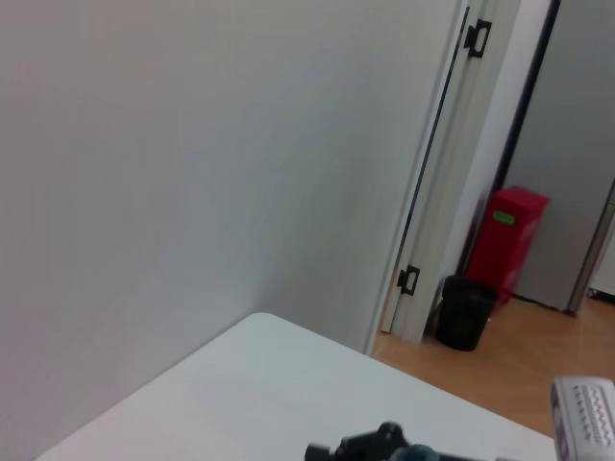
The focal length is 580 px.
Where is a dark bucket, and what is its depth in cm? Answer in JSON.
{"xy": [465, 311], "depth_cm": 235.4}
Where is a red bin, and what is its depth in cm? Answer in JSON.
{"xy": [505, 241], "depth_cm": 267.0}
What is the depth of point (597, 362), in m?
2.542
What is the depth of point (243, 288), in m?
0.784
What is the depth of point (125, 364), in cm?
59.6
